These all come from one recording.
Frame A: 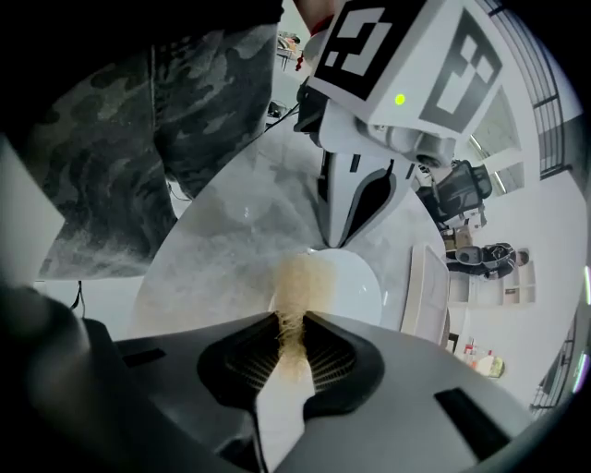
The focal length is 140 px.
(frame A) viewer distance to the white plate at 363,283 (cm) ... 17.3
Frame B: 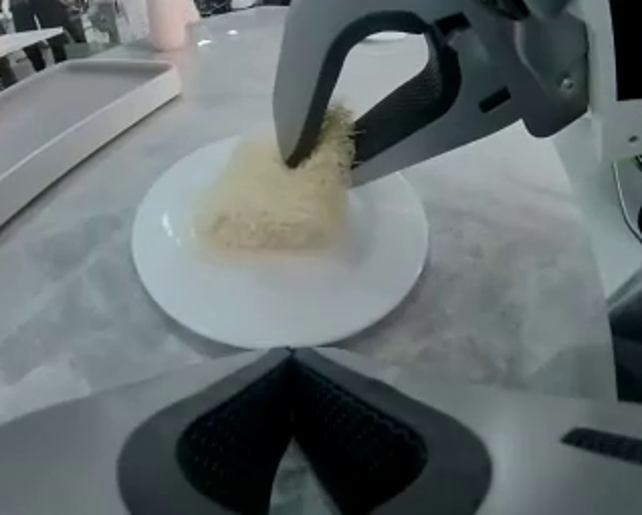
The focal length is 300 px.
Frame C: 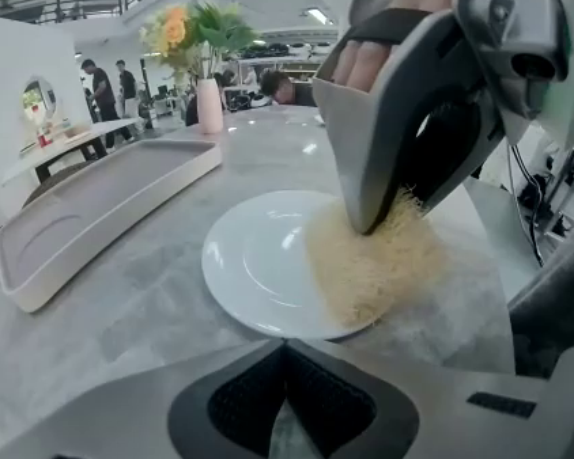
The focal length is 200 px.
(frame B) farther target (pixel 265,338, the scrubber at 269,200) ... scrubber at 269,200
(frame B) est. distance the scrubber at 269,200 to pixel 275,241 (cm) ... 2.0
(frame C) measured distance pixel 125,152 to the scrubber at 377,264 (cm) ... 46.5
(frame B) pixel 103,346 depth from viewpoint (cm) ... 11.4
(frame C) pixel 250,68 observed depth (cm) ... 289.4
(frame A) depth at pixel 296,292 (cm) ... 10.9
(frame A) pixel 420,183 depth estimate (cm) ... 126.0
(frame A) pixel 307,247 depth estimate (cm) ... 15.8
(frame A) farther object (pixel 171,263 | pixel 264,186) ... pixel 264,186
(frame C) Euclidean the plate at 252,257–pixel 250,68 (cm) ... 388.0
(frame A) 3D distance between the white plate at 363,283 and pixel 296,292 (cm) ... 11.2
